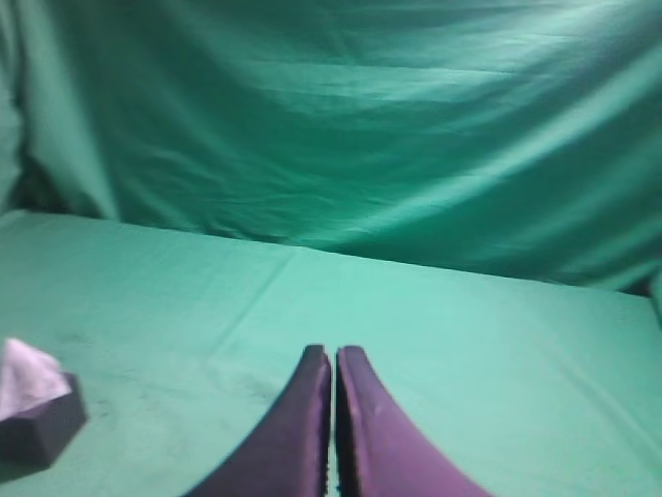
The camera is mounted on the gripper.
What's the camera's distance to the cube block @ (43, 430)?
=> 45.4 centimeters
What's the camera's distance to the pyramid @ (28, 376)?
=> 45.4 centimeters
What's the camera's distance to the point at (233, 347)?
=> 62.3 centimeters
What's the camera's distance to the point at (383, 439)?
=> 7.7 centimeters
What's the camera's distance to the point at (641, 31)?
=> 60.6 centimeters
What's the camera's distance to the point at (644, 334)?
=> 60.6 centimeters
